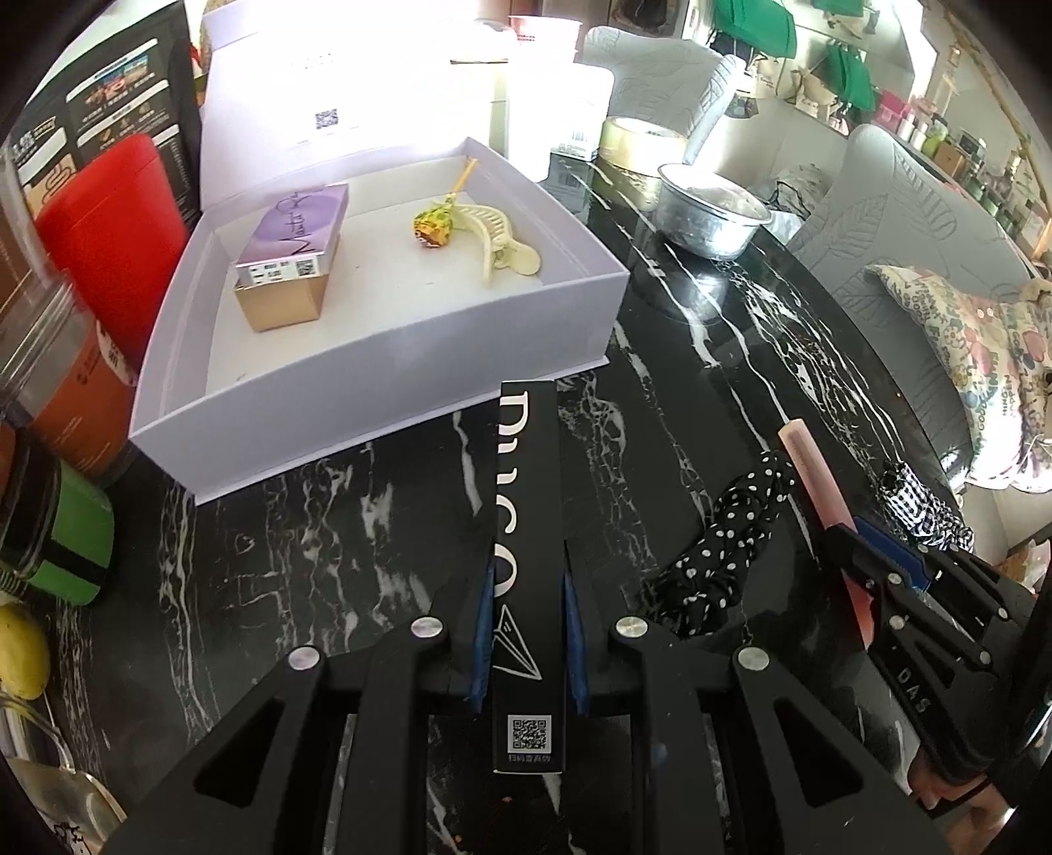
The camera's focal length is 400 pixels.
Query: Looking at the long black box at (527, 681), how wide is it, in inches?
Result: 0.7in.
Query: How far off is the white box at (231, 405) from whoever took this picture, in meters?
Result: 0.120m.
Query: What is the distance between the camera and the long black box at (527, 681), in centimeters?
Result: 8.8cm.
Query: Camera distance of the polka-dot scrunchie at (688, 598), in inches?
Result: 4.9in.
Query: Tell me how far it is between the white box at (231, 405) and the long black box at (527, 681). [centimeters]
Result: 13.4cm.
